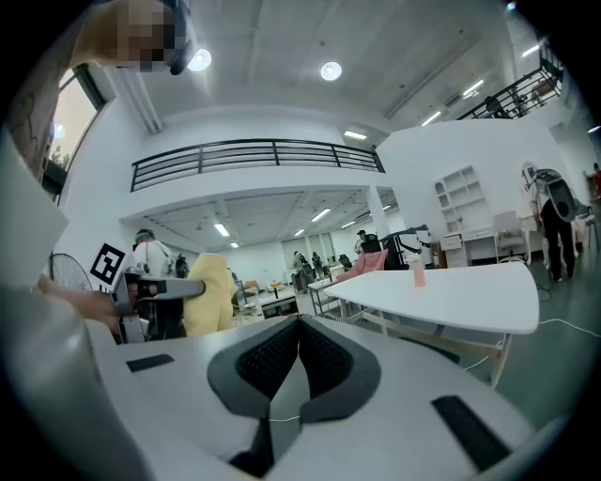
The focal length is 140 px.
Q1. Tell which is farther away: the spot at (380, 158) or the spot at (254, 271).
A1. spot at (254, 271)

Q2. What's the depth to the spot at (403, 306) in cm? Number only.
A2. 47

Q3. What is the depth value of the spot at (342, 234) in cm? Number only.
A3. 723

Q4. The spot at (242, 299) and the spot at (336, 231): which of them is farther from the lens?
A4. spot at (336, 231)

